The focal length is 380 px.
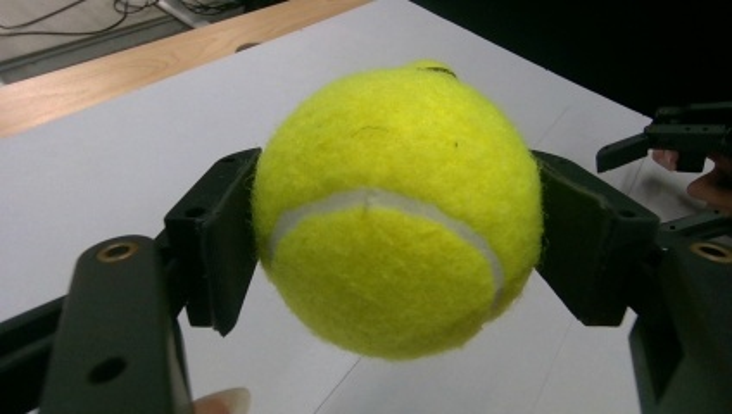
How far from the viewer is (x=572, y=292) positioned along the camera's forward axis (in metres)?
0.088

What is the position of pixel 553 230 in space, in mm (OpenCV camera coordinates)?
(48, 6, 94)

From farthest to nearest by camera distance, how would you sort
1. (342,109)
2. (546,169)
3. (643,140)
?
(643,140), (546,169), (342,109)

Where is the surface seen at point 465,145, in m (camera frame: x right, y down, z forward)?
(0.020, -0.012, 0.072)

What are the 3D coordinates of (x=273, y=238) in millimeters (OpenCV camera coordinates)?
(-20, 7, 83)

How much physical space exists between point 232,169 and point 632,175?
1.334 feet

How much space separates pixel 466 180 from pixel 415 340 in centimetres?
3.5

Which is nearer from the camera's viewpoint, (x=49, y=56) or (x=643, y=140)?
(x=643, y=140)

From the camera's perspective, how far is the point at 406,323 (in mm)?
76

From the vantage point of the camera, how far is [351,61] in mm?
424

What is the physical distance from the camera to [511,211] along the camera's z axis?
0.075m

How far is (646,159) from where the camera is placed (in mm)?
389

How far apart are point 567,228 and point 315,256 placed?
0.060 m

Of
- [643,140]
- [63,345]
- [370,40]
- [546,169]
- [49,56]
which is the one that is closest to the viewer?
[63,345]

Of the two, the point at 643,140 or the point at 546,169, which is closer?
the point at 546,169

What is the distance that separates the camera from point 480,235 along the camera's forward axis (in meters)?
0.072

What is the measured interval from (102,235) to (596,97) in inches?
20.55

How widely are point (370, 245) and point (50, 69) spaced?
1.809m

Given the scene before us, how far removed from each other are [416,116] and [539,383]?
0.697ft

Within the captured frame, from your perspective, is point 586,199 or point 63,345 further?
point 586,199

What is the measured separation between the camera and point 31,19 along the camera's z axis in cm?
155.3

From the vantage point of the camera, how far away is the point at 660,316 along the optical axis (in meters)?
0.070

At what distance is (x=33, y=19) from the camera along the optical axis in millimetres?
1556
